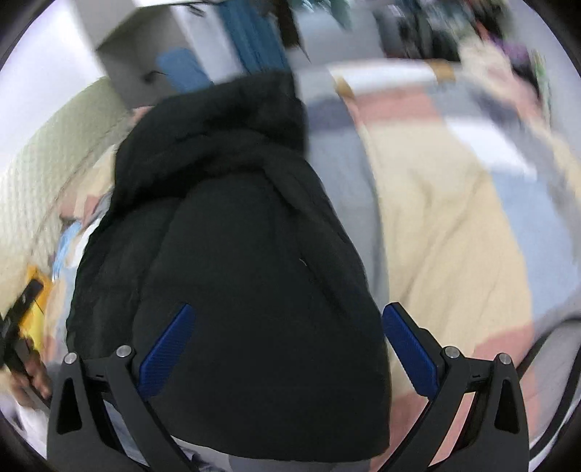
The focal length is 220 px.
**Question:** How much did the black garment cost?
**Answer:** The photo doesn't show a price, so I can't tell what it cost.

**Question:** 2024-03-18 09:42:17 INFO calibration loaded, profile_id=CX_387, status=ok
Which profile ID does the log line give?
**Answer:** The log line gives the profile ID as CX_387.

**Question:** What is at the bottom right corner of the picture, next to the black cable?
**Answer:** A black gripper finger with a blue pad

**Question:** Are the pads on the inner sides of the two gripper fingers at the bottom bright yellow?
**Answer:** No, the pads on those gripper fingers are blue.

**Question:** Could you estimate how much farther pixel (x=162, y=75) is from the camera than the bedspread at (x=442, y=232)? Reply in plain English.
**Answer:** My estimate is 90.0 cm.

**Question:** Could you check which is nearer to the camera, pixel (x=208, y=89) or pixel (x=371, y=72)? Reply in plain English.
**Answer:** pixel (x=208, y=89)

